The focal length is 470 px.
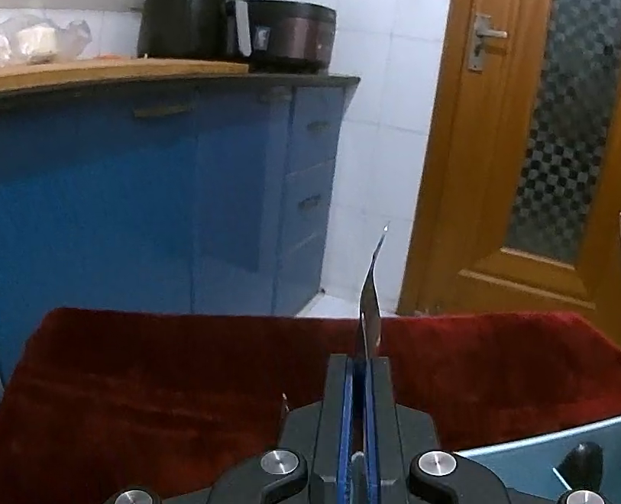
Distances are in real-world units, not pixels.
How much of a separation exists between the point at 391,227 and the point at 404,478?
151.7 cm

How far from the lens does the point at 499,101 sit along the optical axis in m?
1.292

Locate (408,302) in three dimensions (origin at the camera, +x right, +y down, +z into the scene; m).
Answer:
(0.341, 0.179, 1.628)

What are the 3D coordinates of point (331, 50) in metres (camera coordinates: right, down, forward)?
(0.054, -0.634, 1.391)

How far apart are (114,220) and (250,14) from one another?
0.833 m

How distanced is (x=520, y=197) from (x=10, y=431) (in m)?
1.433

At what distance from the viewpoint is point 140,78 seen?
2.058 ft

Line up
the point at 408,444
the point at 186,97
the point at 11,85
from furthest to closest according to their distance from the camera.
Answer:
the point at 186,97
the point at 11,85
the point at 408,444

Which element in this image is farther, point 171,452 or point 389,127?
point 389,127

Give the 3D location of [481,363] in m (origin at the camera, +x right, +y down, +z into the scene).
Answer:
(0.151, 0.101, 0.394)

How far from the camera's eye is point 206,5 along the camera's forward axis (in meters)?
0.985

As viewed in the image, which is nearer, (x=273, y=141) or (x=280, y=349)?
(x=280, y=349)

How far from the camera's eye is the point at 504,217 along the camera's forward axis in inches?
55.20

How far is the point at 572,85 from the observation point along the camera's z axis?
3.889 feet

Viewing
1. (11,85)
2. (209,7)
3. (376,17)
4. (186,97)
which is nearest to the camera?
(11,85)

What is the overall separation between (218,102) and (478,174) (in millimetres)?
878

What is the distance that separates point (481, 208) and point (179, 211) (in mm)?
973

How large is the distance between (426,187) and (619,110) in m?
0.671

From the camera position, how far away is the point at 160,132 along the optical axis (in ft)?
2.424

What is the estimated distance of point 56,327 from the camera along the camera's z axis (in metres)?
0.376

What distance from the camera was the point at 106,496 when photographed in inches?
9.08

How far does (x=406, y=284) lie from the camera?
1610mm
